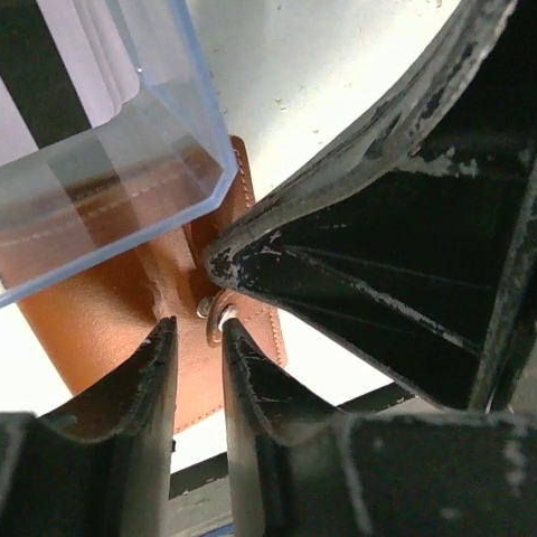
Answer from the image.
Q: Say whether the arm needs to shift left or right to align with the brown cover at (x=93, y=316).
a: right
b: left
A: b
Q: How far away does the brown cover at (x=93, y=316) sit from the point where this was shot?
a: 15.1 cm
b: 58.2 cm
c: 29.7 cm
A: a
